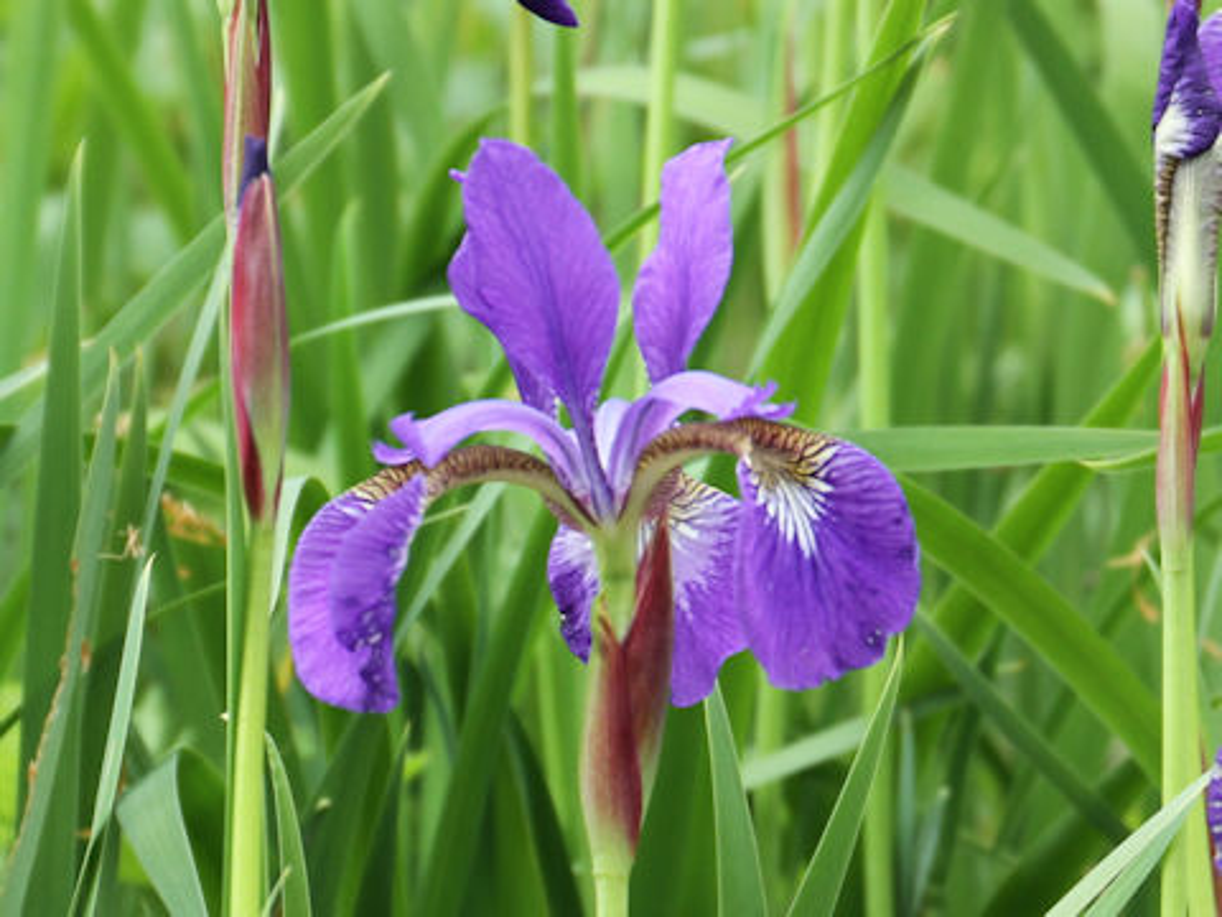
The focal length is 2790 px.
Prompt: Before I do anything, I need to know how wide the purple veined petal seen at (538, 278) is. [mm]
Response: approximately 21 mm

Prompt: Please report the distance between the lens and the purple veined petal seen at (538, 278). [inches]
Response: approximately 14.8 in

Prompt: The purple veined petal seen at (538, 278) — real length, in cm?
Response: approximately 4.1 cm

